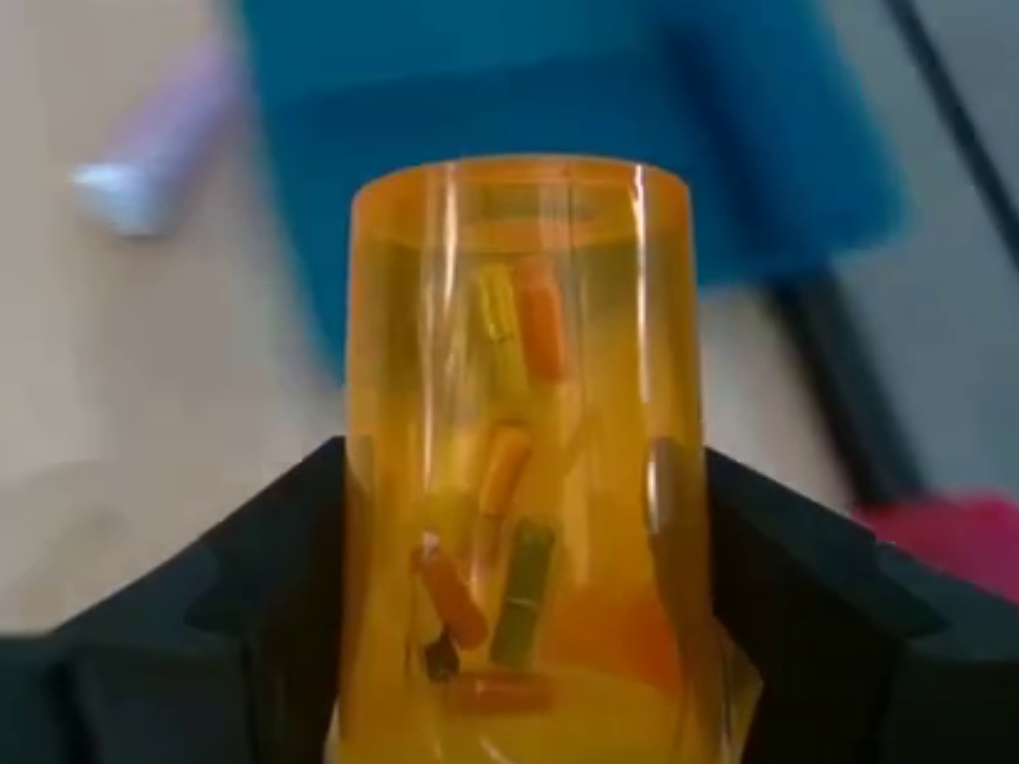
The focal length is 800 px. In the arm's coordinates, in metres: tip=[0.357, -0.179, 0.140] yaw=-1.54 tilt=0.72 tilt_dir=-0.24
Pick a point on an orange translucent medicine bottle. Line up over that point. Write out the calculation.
Orange translucent medicine bottle: pixel (523, 379)
Where the gripper would land: (498, 486)
Gap right in the image ~ -0.009 m, after correcting for the viewing angle (in raw pixels, the point is right of the landing spot)
Gap up in the image ~ 0.005 m
Image right, in the arm's axes = (cos(yaw), sin(yaw)) = (cos(-1.54), sin(-1.54)) = (0.031, -1.000)
Image up, in the arm's axes = (-sin(yaw), cos(yaw)) = (1.000, 0.031)
Move = gap right * image right + gap up * image up = -0.009 * (0.031, -1.000) + 0.005 * (1.000, 0.031) = (0.005, 0.009) m
New position = tip + move = (0.357, -0.179) + (0.005, 0.009) = (0.362, -0.170) m
Distance to move = sqrt(0.005**2 + 0.009**2) = 0.010 m
Lined up already (within 0.02 m)? 0.010 < 0.02, so yes
